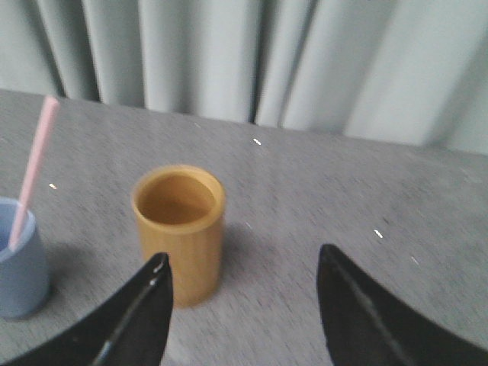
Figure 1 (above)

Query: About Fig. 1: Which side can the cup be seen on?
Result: left
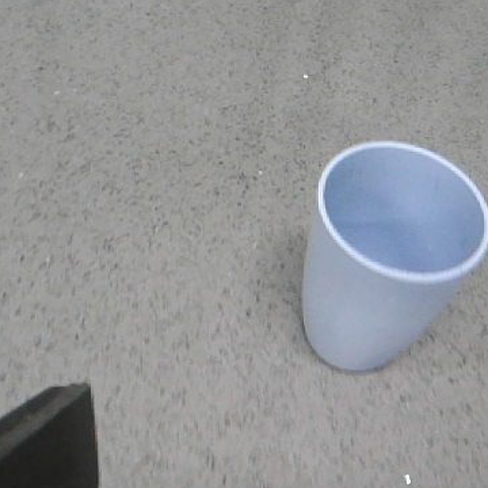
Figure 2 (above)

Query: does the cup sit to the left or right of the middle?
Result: right
